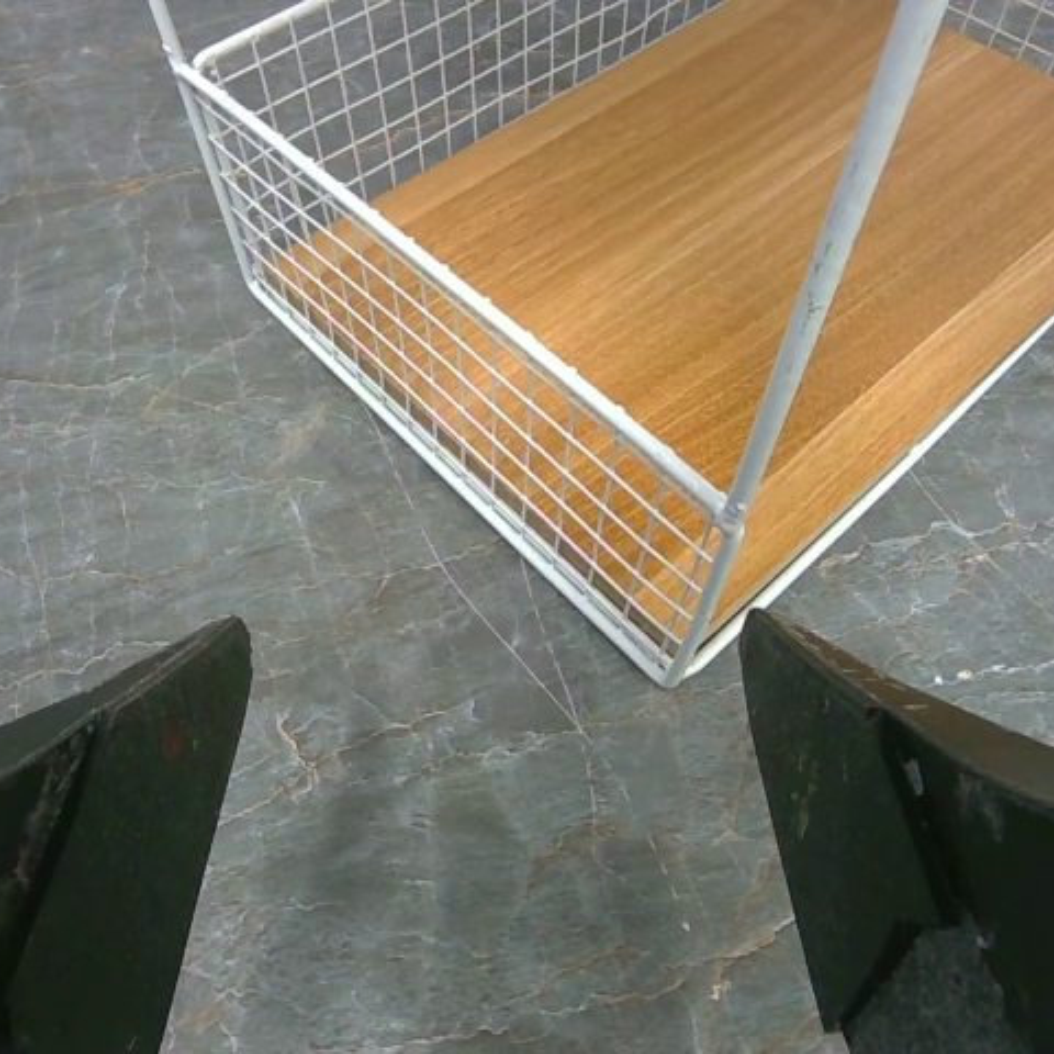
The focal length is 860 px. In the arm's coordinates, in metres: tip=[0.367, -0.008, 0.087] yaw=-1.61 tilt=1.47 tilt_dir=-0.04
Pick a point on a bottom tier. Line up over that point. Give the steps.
Bottom tier: pixel (640, 218)
Where the gripper would land: (506, 775)
Offset right in the picture ≈ 0.048 m
Offset up in the picture ≈ 0.186 m
Picture right, in the arm's axes = (cos(yaw), sin(yaw)) = (cos(-1.61), sin(-1.61)) = (-0.039, -0.999)
Picture up, in the arm's axes = (-sin(yaw), cos(yaw)) = (0.999, -0.039)
Move = offset right * picture right + offset up * picture up = 0.048 * (-0.039, -0.999) + 0.186 * (0.999, -0.039) = (0.184, -0.055) m
Target = tip + move = (0.367, -0.008) + (0.184, -0.055) = (0.551, -0.063) m
Distance to move = sqrt(0.184^2 + (-0.055)^2) = 0.192 m
Lined up to begin with (within 0.02 m)? 0.192 >= 0.02, so no
